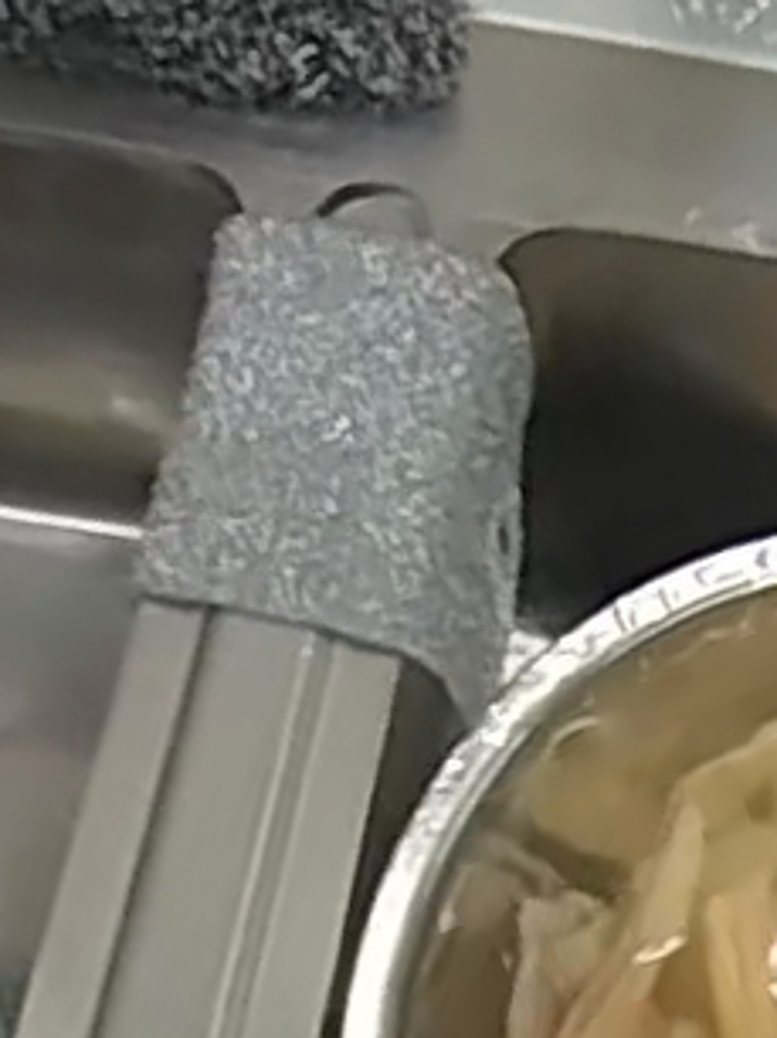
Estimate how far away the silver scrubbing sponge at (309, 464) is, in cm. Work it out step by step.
Endpoints: (415, 238), (318, 632)
Actual size ≈ 8.2 cm
Size in pixels = √((415 − 318)² + (632 − 238)²) = 406 px
Focal length ≈ 1960 px
Depth = focal length × actual size / size in pixels = 1960 × 8.2 / 406 = 39.6 cm
